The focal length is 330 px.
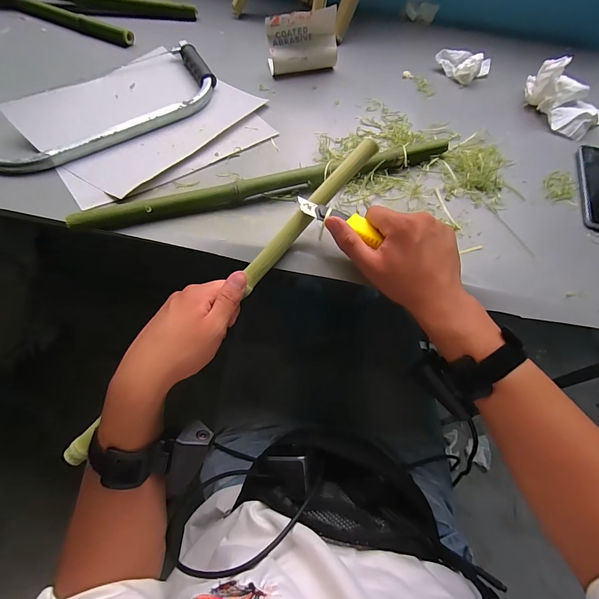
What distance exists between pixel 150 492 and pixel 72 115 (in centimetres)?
49.5

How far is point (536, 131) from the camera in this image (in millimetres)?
509

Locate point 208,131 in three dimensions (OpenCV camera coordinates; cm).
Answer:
(-12.8, -23.7, 46.5)

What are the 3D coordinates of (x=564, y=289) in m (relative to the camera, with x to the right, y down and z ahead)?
(0.291, -0.011, 0.363)

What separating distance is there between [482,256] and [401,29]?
1.754 feet

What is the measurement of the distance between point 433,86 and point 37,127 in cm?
59.4

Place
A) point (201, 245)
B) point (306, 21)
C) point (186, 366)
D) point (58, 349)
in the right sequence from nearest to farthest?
point (186, 366) < point (201, 245) < point (306, 21) < point (58, 349)

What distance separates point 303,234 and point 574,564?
1.185 feet

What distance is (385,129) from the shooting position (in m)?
0.491

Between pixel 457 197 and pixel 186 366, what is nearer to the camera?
pixel 186 366

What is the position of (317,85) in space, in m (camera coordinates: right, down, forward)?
(0.030, -0.349, 0.538)

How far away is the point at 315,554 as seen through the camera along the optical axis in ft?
0.910

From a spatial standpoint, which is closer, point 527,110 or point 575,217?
point 575,217

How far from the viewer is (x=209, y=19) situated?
2.059ft

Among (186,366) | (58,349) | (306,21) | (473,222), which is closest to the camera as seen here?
(186,366)

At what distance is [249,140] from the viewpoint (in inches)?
18.35

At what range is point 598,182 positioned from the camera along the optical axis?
0.457 m

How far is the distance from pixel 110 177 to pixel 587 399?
5.294 feet

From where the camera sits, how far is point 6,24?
57.2 cm

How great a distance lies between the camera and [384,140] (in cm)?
48.2

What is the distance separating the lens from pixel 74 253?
108.1 centimetres

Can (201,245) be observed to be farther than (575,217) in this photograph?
No

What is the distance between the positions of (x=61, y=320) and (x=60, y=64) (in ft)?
2.677
